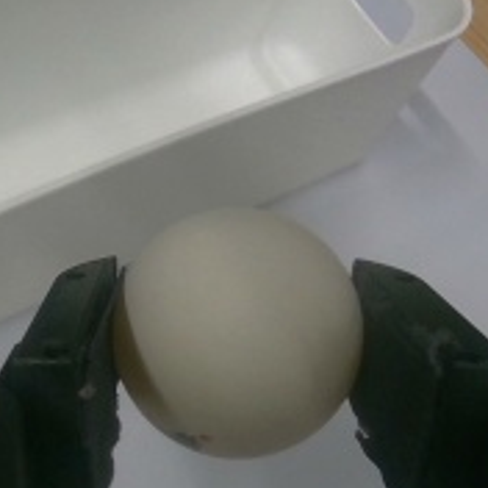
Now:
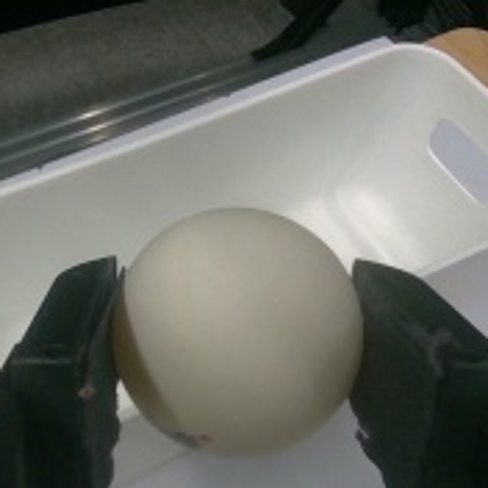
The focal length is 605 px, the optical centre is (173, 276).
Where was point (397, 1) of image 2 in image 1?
out of view
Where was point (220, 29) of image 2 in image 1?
out of view
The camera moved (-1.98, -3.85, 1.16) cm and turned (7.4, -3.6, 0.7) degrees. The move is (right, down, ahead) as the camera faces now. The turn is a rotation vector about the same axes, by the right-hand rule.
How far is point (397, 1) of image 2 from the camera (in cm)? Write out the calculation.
Same point in image 1: out of view, so can't triangulate
Depth by eye ≈ 132.4 cm
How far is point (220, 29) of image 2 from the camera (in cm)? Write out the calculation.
Same point in image 1: out of view, so can't triangulate
Depth by eye ≈ 145.1 cm
